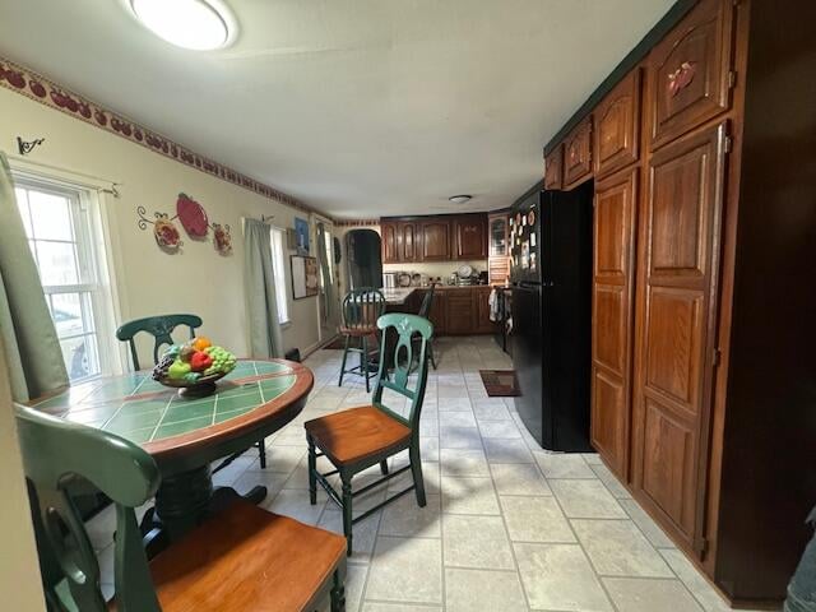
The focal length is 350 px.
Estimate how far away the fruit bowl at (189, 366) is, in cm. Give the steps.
Opposite edges: (164, 352), (215, 386)
Actual size ≈ 23.7 cm
Apparent size = √((215 − 164)² + (386 − 352)²) = 61 px
Distance from the camera = focal length × actual size / apparent size = 350 × 23.7 / 61 = 136.0 cm
